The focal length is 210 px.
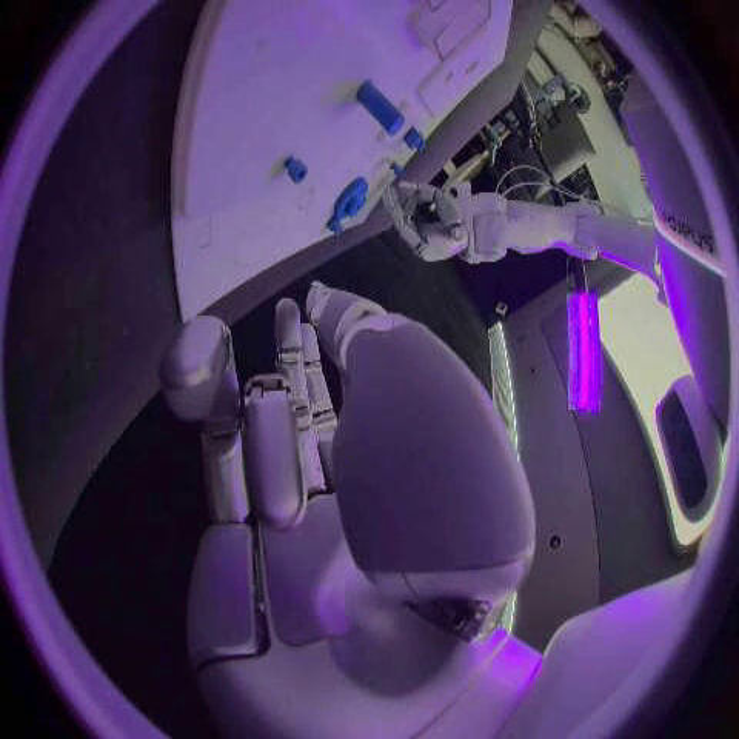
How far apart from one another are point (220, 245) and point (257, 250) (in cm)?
5.9

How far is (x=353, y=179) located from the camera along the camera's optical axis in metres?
0.23

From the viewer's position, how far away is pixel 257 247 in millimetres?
187

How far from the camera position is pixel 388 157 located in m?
0.25

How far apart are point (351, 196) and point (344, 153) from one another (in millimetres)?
83

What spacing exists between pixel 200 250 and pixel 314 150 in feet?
0.38

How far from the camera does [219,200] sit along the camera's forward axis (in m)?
0.10

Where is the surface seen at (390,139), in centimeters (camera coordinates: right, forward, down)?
(3.4, 20.3, -23.8)

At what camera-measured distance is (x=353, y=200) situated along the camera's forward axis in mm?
260

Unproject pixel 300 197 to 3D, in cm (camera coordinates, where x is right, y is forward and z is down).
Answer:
(-6.6, 18.2, -14.4)

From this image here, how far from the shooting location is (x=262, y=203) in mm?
143

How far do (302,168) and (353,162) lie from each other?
0.12m

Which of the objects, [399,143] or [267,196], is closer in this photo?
[267,196]

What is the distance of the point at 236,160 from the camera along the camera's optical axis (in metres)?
0.09

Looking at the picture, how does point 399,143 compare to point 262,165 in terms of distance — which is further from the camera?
point 399,143

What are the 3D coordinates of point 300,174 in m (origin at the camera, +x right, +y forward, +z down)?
(-0.046, 0.122, -0.114)

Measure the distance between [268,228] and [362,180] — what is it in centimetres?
15.2

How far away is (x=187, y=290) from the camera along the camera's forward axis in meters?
0.13

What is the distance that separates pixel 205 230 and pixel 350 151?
0.16 meters

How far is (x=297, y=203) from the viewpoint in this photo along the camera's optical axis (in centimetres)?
18.6
